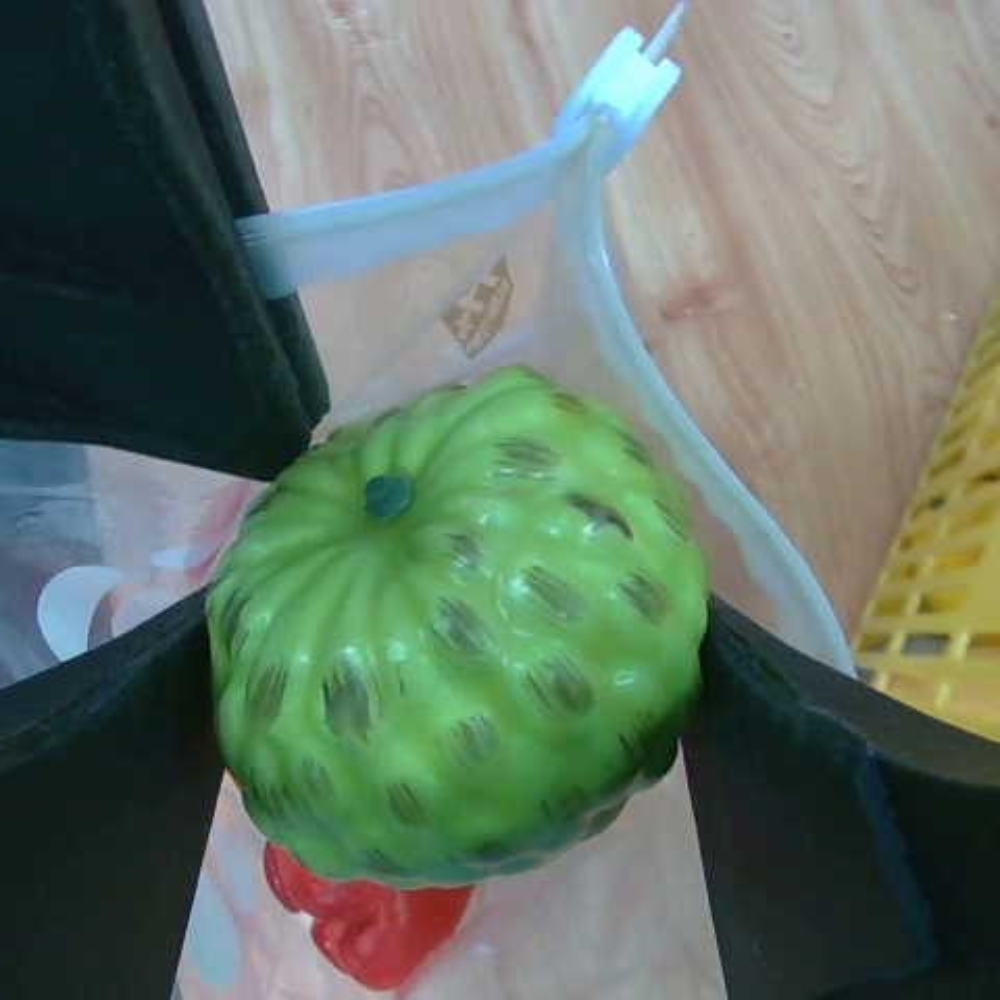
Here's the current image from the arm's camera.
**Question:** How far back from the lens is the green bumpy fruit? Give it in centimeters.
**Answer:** 9.8 cm

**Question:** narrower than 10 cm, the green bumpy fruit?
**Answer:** Yes

